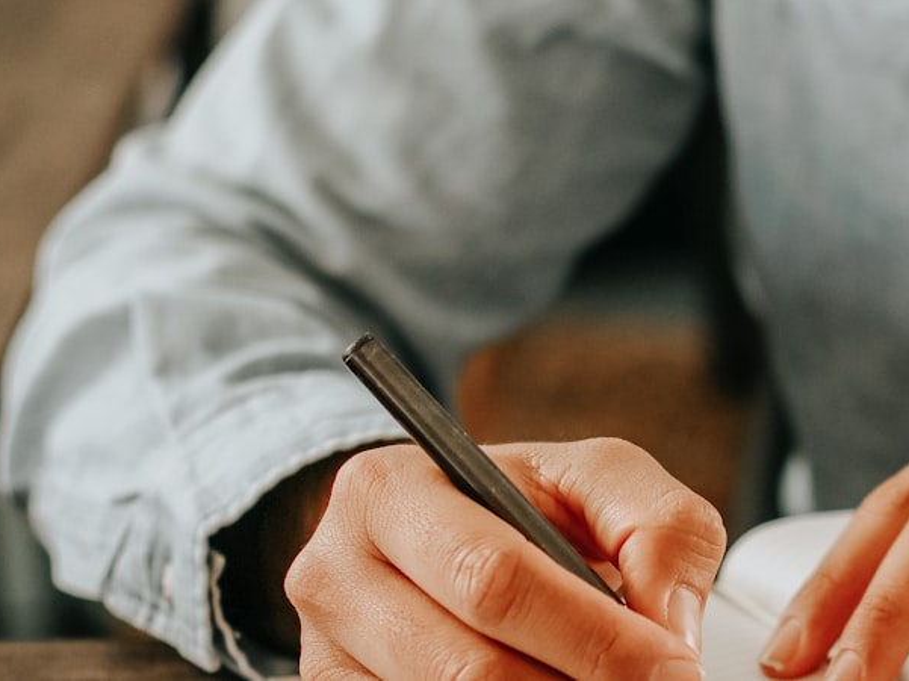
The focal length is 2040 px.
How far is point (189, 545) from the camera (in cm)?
69.1
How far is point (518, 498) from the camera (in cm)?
52.2
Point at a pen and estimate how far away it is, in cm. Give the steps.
Pixel: (460, 451)
Edges: (351, 345), (623, 603)
Size in the image = √((623 - 351)² + (603 - 345)²) = 375 px
Real size ≈ 9.5 cm
Distance from the camera = focal length × real size / size in the image = 2040 × 9.5 / 375 = 51.7 cm
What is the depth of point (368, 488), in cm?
54.9
